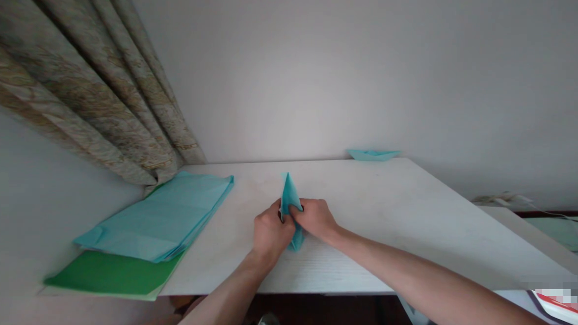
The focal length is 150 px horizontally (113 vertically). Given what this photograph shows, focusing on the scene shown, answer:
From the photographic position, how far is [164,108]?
387mm

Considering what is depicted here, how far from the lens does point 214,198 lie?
0.437 metres

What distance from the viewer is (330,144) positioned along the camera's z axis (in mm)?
595

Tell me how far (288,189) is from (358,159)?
38.9 cm

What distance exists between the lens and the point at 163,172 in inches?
17.91

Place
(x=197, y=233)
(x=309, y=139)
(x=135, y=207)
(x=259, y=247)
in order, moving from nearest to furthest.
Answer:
(x=259, y=247), (x=197, y=233), (x=135, y=207), (x=309, y=139)

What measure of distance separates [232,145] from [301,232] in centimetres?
49.2

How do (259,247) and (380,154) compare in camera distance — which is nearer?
(259,247)

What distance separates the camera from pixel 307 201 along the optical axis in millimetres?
327

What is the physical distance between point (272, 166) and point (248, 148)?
141 millimetres

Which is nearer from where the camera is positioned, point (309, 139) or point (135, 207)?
point (135, 207)

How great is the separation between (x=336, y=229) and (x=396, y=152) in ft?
1.640

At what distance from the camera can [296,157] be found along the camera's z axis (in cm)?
60.1

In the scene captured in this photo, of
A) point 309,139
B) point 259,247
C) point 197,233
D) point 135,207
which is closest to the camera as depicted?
point 259,247

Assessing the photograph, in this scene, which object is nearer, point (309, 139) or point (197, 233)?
point (197, 233)

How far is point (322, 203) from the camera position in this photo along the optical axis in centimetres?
32.5

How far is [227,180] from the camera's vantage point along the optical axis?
0.502 m

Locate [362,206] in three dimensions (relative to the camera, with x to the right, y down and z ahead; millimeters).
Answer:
(193, 153, 411)

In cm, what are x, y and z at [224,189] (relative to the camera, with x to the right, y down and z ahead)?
(-19.6, 10.8, 46.9)

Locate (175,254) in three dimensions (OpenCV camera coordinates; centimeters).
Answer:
(-22.2, 23.8, 31.1)

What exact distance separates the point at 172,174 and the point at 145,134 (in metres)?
0.204

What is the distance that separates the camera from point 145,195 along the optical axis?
1.488ft

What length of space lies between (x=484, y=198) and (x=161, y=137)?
1.714 meters
